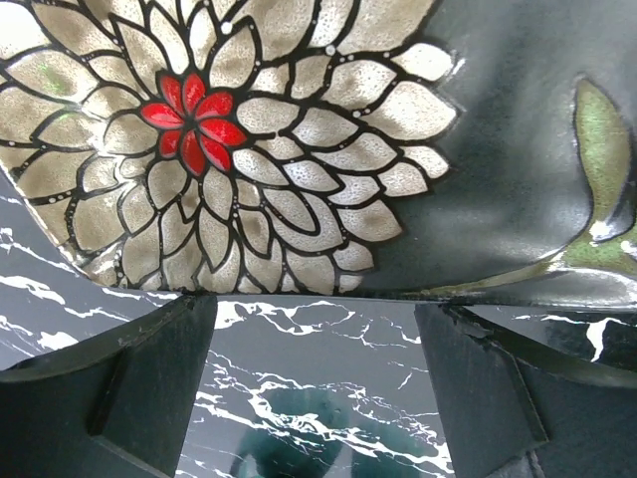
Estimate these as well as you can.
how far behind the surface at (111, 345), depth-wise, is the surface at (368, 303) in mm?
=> 78 millimeters
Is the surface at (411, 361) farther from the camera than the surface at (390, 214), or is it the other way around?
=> The surface at (411, 361)
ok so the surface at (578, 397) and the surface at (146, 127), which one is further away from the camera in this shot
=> The surface at (146, 127)
